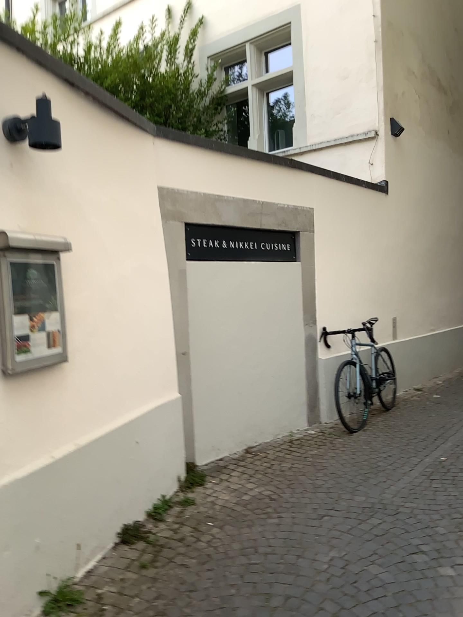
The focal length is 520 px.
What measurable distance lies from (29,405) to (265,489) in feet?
6.08

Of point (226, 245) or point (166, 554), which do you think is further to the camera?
point (226, 245)

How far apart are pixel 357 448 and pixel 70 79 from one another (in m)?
3.46

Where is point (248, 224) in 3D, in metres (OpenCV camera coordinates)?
(0.14, -0.70, 4.40)

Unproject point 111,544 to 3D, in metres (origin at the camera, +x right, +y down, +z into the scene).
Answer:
(-0.65, 1.27, 2.74)

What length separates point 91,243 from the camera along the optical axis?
9.25 feet

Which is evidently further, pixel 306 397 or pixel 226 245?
pixel 306 397

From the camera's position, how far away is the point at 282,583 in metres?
2.43

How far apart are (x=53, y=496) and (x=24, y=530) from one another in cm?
21

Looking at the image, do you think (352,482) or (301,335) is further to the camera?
(301,335)

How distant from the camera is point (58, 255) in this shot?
7.88 feet

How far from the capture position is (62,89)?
262cm

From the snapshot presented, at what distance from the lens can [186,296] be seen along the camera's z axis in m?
3.89

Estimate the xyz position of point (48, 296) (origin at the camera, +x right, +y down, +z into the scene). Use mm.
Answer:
(-841, -47, 2354)

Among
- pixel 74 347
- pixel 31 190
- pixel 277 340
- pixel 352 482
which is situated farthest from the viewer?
pixel 277 340

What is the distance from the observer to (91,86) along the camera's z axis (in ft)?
9.63

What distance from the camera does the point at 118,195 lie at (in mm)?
3154

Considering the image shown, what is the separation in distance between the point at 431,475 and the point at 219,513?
5.33ft

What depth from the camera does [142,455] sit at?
3148 millimetres

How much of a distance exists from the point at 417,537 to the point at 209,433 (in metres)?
1.74

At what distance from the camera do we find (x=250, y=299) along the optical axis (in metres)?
4.45

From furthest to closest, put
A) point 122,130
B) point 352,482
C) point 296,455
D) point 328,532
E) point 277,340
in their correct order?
point 277,340 → point 296,455 → point 352,482 → point 122,130 → point 328,532

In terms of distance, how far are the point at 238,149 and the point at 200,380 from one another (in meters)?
1.95
